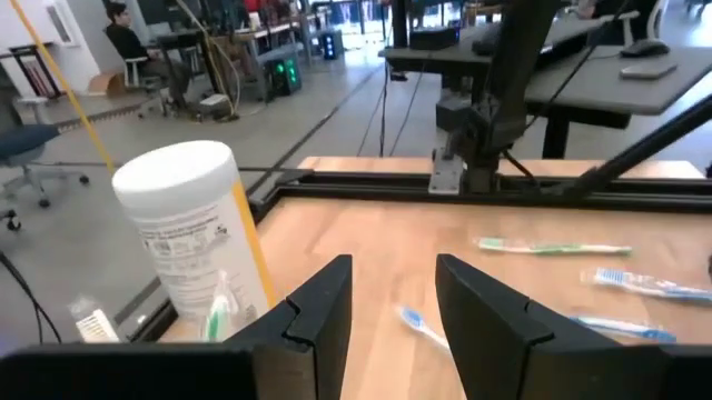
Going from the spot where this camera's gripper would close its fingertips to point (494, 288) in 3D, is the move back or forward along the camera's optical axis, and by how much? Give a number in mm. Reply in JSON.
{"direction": "back", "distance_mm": 28}

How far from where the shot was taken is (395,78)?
1.23 meters

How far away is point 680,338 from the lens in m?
0.35

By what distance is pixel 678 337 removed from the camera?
35.0 centimetres

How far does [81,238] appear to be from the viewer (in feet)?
7.71

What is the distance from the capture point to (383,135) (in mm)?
2993

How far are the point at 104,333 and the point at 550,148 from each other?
1456 mm

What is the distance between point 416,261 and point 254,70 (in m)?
4.45

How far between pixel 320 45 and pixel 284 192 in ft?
16.52

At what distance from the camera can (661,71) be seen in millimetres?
836

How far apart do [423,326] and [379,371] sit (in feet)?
0.23

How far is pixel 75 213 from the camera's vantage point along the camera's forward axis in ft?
8.71

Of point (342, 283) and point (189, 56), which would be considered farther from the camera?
point (189, 56)

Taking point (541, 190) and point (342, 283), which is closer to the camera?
point (342, 283)

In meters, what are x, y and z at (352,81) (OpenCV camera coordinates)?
(-0.093, -1.656, 4.893)

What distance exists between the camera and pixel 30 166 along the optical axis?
318.9cm

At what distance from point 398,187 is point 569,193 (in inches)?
10.63

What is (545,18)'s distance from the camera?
1.407ft

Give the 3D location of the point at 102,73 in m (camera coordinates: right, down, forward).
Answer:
(-3.498, -1.772, 4.870)

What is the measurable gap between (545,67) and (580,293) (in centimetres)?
87.2

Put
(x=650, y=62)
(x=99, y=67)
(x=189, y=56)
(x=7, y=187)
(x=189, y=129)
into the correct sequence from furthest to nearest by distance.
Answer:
(x=99, y=67) → (x=189, y=56) → (x=189, y=129) → (x=7, y=187) → (x=650, y=62)

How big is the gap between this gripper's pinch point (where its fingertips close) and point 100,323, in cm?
23.4

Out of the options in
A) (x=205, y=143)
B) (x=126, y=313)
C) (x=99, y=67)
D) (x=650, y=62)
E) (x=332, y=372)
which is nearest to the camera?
(x=332, y=372)

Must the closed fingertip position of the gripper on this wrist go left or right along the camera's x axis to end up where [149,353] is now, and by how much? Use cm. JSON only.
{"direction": "left", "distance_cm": 3.1}

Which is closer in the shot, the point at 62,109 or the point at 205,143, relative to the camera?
the point at 205,143

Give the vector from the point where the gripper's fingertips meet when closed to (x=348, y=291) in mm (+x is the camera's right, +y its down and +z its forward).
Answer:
(-13, 4, -17)

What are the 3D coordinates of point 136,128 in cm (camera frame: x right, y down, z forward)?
(-268.5, -90.6, 431.0)
